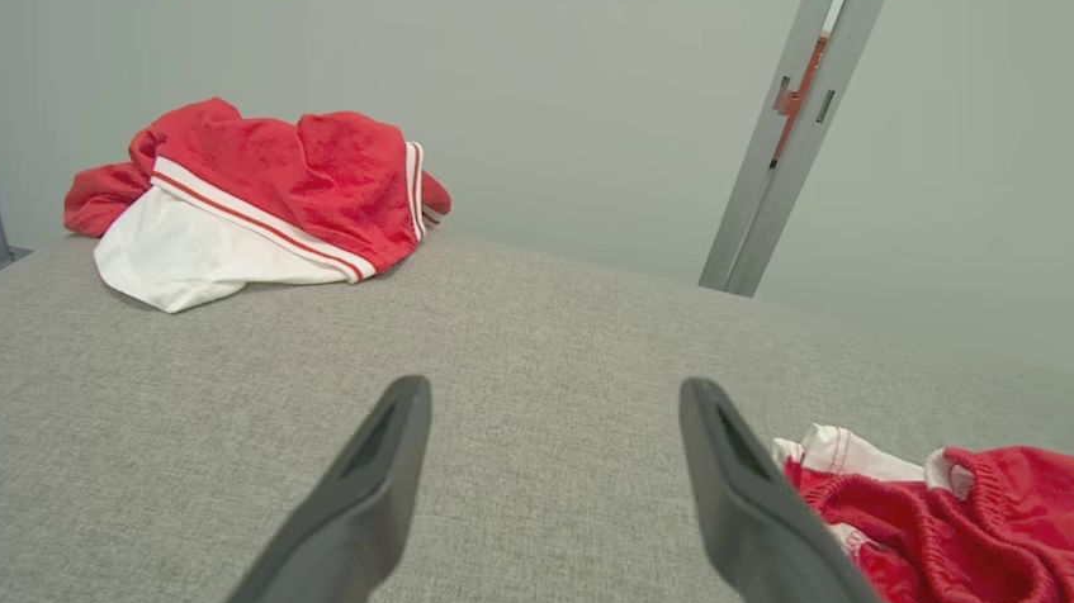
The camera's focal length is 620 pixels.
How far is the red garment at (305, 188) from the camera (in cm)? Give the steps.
True span ≈ 22.5 cm
Endpoints: (131, 159), (446, 212)
Apparent span = √((446 - 131)² + (212 - 159)²) = 319 px
Distance = focal length × true span / apparent span = 620 × 22.5 / 319 = 43.7 cm
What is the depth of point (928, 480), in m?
0.252
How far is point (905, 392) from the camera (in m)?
0.383
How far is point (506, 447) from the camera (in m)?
0.272
